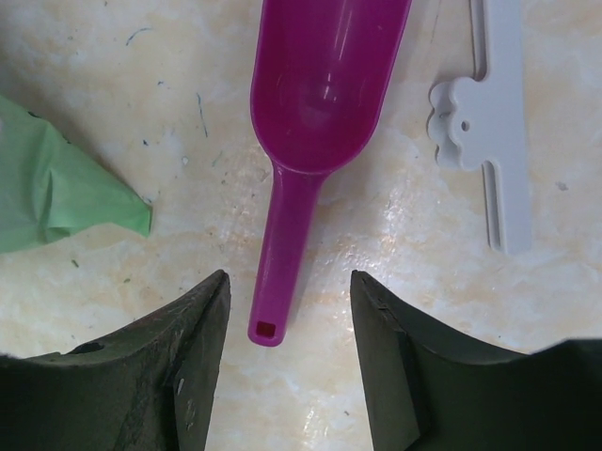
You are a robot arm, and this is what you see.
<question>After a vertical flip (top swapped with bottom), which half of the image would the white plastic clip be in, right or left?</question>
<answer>Right.</answer>
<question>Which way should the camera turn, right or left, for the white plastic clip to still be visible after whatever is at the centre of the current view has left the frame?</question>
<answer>Right.</answer>
